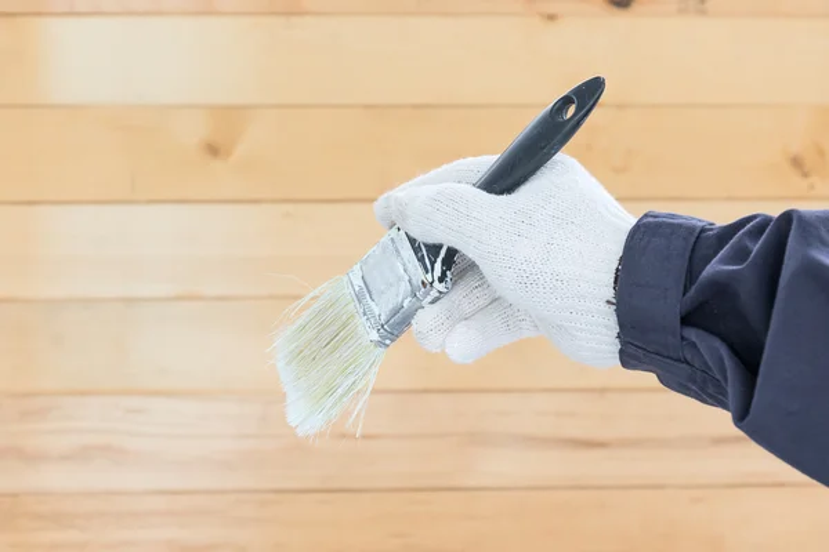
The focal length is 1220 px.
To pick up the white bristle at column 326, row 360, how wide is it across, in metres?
0.051 m
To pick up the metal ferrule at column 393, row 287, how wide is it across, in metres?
0.046 m
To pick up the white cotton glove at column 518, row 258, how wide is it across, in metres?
0.102 m
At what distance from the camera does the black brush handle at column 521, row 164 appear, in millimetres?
547 mm
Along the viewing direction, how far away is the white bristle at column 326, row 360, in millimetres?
591 mm
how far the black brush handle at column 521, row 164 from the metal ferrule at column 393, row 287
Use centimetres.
8.2 cm
